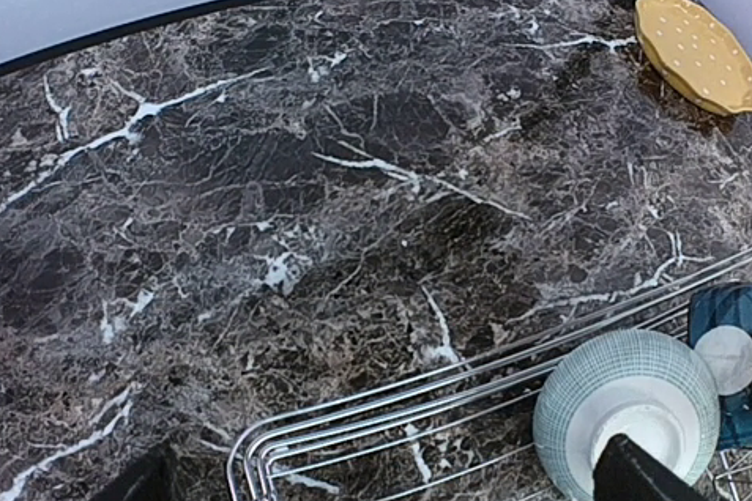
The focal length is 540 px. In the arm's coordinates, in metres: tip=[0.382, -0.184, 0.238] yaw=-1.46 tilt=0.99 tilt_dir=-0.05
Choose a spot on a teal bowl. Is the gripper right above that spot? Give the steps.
Teal bowl: pixel (636, 383)
Spot straight below the gripper: (298, 484)
Gap right in the picture ≈ 0.154 m
Gap up in the picture ≈ 0.038 m
Picture right, in the arm's axes = (cos(yaw), sin(yaw)) = (cos(-1.46), sin(-1.46)) = (0.111, -0.994)
Picture up, in the arm's axes = (-sin(yaw), cos(yaw)) = (0.994, 0.111)
Move = gap right * picture right + gap up * picture up = 0.154 * (0.111, -0.994) + 0.038 * (0.994, 0.111) = (0.055, -0.149) m
Target = tip + move = (0.382, -0.184) + (0.055, -0.149) = (0.437, -0.333) m
Distance to move = sqrt(0.055^2 + (-0.149)^2) = 0.159 m
Lined up (within 0.02 m)? 0.159 >= 0.02, so no
